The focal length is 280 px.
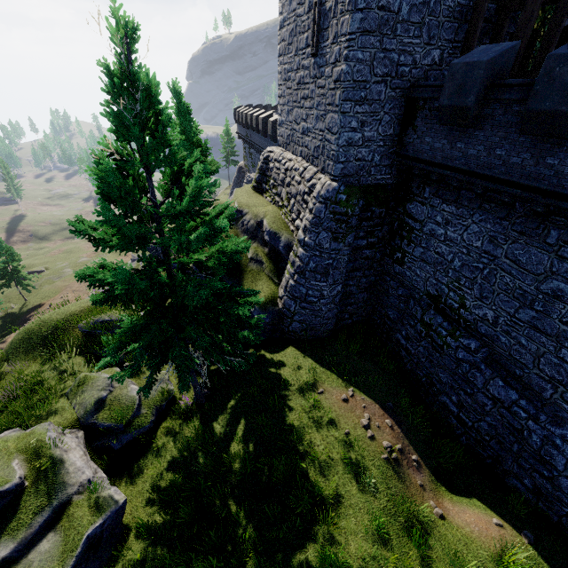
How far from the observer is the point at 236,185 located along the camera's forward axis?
49.6 metres

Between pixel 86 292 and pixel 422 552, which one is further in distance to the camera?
pixel 86 292

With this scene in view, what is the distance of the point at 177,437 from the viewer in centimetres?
1123

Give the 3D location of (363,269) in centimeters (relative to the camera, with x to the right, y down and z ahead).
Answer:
(432, -80, 1545)

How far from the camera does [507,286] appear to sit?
10125 mm

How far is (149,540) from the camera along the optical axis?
28.0ft

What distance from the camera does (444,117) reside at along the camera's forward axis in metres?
10.2

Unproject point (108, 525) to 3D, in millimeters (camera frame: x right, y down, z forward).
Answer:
(-5222, 7205, 8461)

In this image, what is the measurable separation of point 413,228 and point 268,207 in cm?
889

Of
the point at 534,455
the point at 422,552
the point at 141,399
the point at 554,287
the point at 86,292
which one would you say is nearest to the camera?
the point at 422,552

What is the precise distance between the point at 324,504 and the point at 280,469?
1746mm

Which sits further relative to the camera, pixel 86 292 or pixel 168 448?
pixel 86 292

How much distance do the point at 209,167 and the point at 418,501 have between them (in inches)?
644

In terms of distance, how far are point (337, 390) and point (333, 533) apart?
4.96 meters

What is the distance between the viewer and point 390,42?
10.6 m

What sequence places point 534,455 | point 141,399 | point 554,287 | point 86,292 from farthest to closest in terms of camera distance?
point 86,292, point 141,399, point 534,455, point 554,287

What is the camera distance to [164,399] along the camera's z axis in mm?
12406

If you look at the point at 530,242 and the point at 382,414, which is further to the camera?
the point at 382,414

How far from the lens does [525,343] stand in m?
9.91

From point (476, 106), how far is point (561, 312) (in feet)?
23.2

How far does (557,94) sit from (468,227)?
15.4 ft

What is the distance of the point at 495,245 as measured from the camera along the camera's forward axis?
10.2 m

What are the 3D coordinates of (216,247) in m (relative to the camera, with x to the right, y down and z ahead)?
(-2.11, -1.16, 8.95)
